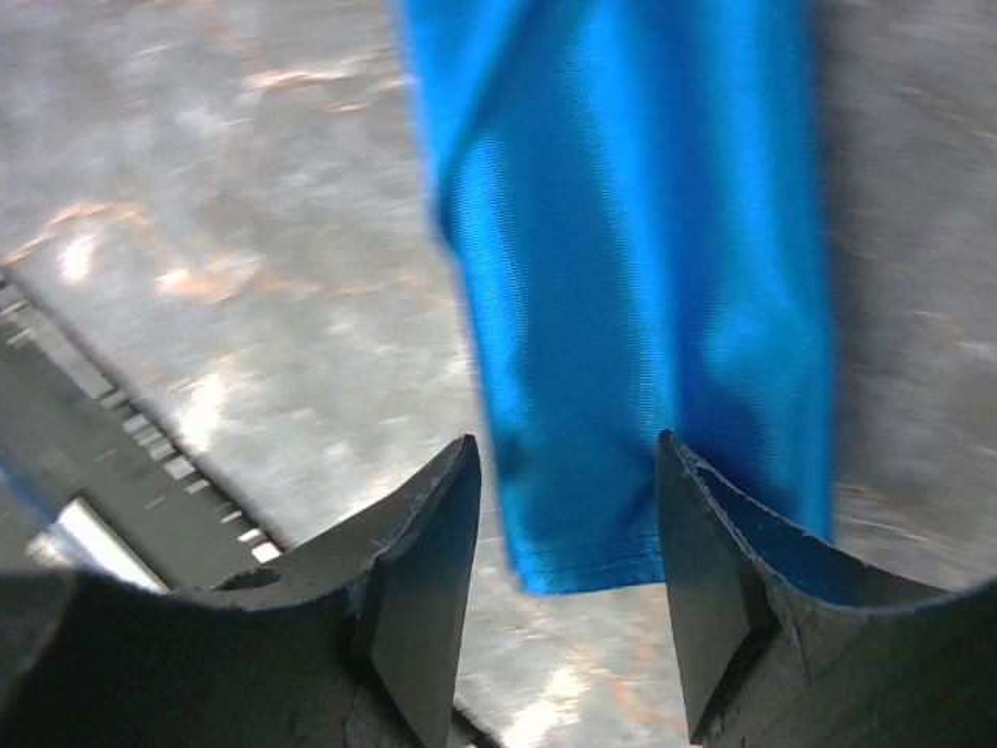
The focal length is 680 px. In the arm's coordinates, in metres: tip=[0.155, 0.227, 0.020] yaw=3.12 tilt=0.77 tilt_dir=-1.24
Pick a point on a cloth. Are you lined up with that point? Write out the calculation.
Cloth: at (620, 123)
Spot straight below the gripper: (577, 443)
Gap right in the image ~ 0.009 m
Gap up in the image ~ 0.070 m
Image right, in the arm's axes = (cos(yaw), sin(yaw)) = (cos(3.12), sin(3.12)) = (-1.000, 0.022)
Image up, in the arm's axes = (-sin(yaw), cos(yaw)) = (-0.022, -1.000)
Move = gap right * image right + gap up * image up = 0.009 * (-1.000, 0.022) + 0.070 * (-0.022, -1.000) = (-0.011, -0.070) m
New position = tip + move = (0.155, 0.227) + (-0.011, -0.070) = (0.144, 0.157) m
Distance to move = sqrt((-0.011)**2 + (-0.070)**2) = 0.071 m
Lined up (within 0.02 m)? 0.071 >= 0.02, so no
